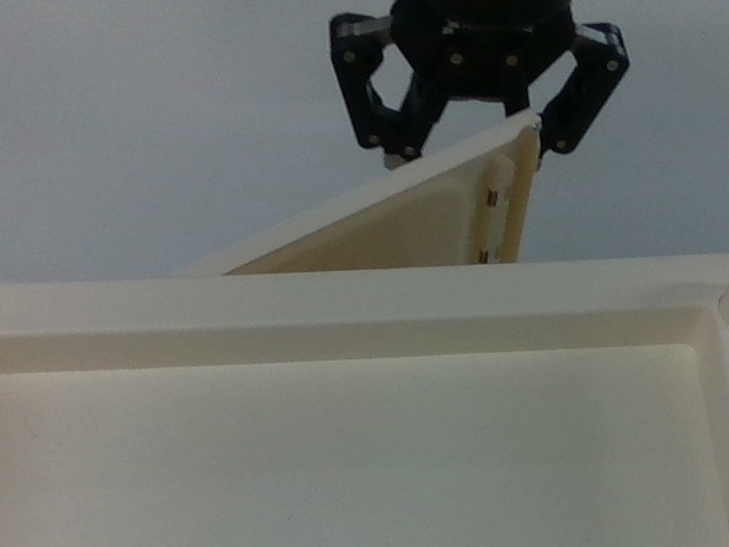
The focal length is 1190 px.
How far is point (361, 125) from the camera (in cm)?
56.8
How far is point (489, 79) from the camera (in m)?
0.554
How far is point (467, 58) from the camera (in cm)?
53.5
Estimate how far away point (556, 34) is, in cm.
53.8
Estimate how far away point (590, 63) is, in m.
0.558
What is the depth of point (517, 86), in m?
0.551
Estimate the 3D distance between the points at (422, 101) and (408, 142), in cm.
2.8
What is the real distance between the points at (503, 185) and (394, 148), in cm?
6.9
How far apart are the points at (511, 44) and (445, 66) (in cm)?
3.1
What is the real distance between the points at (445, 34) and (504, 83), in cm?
3.6
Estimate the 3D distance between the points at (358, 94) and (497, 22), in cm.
8.3
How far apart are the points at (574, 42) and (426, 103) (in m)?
0.073
